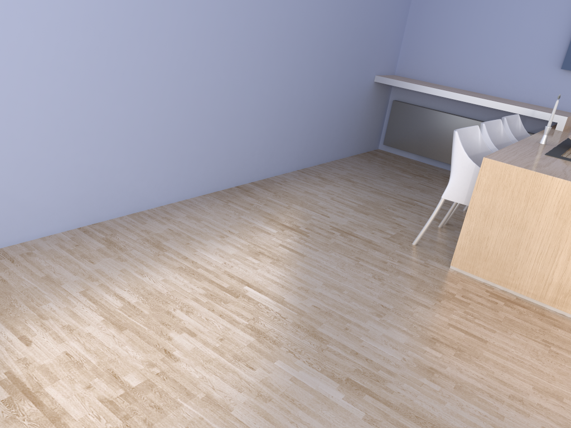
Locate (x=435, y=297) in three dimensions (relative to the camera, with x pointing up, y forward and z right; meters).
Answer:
(-0.45, 2.70, 0.82)

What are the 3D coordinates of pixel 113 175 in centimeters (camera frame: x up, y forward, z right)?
(23, 291, -101)

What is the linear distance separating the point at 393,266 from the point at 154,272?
1.40m

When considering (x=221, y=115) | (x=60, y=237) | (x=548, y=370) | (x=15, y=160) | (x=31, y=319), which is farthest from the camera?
(x=221, y=115)

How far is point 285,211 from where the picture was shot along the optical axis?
3535 mm

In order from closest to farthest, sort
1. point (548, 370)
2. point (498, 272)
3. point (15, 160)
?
point (548, 370), point (15, 160), point (498, 272)

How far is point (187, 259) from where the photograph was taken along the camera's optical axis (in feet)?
8.80

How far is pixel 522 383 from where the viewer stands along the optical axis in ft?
6.95

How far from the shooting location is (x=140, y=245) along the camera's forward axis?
9.04ft

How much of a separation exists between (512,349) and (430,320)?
389 millimetres

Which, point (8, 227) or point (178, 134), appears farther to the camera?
point (178, 134)

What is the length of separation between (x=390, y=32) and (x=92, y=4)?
3.36m

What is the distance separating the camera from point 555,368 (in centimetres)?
225

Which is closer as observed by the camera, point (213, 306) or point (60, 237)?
point (213, 306)

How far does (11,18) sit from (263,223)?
1786 mm

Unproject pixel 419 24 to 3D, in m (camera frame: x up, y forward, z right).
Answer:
(1.97, 5.15, 1.40)

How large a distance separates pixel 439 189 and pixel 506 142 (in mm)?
904

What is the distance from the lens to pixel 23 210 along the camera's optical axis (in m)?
2.54

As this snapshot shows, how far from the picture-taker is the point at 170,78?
3006 mm

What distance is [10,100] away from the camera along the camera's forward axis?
7.56ft

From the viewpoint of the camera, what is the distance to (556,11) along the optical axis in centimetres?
440

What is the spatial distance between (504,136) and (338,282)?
2.02 metres

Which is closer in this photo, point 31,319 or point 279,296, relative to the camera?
point 31,319
